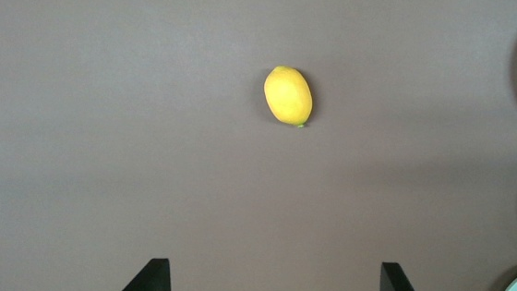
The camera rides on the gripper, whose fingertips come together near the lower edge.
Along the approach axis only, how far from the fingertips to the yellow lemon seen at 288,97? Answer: roughly 335 mm
